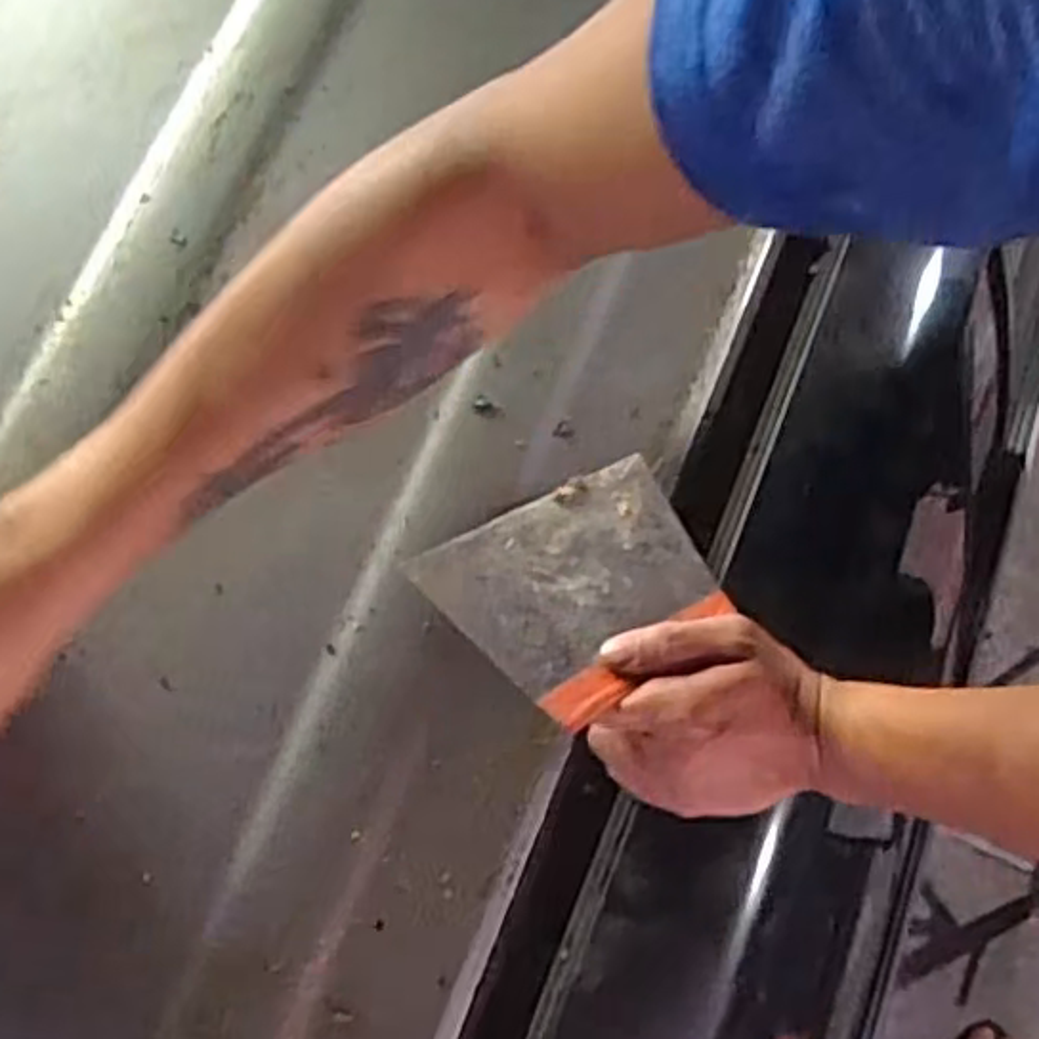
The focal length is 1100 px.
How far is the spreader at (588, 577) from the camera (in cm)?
50.9
